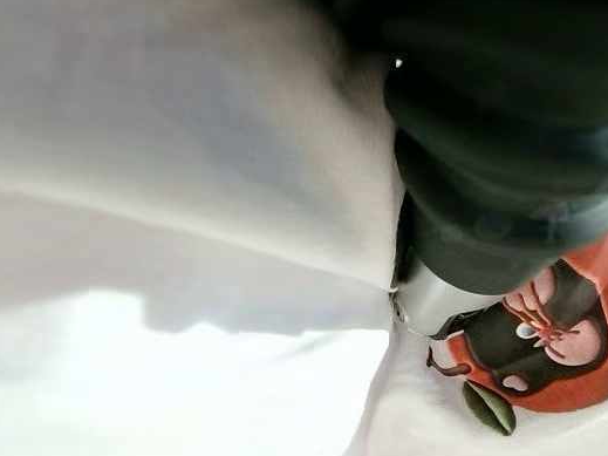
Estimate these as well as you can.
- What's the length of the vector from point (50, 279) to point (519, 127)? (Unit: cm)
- Close to 10.3 centimetres.
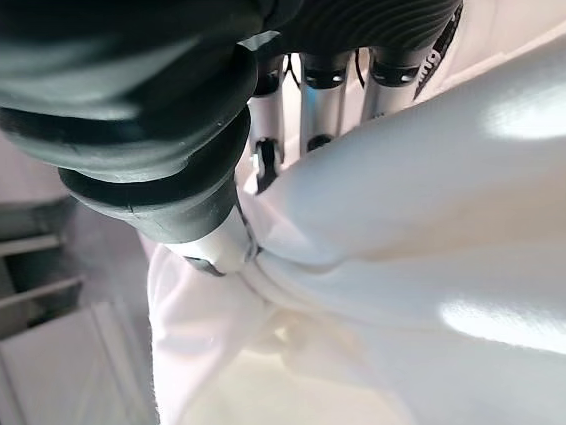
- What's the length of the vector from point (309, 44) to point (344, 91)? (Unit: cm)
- Close to 3.2 centimetres.
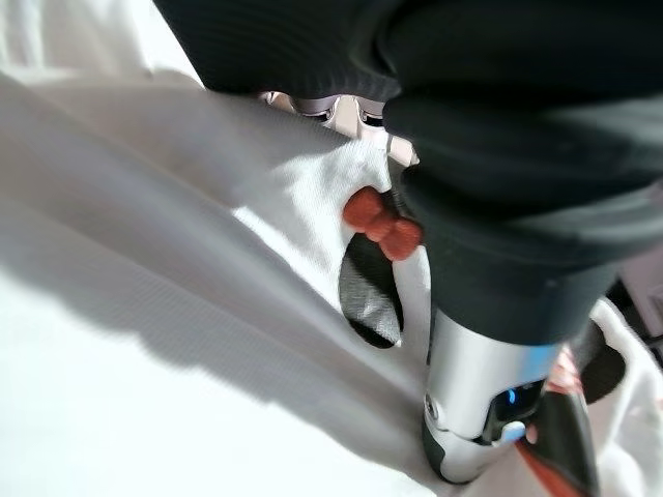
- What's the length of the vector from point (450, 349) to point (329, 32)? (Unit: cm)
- Close to 8.6 centimetres.
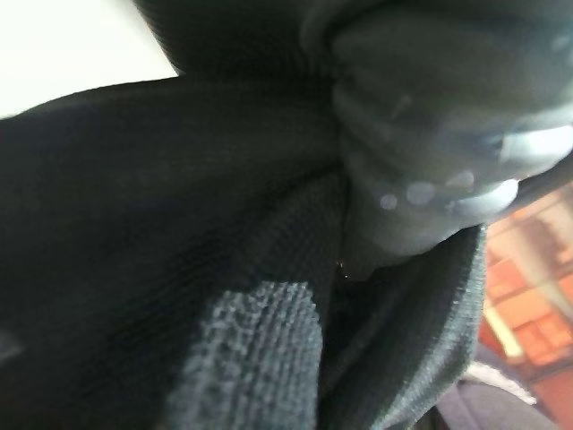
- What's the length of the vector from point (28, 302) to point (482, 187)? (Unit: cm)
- Close to 10.9 centimetres.
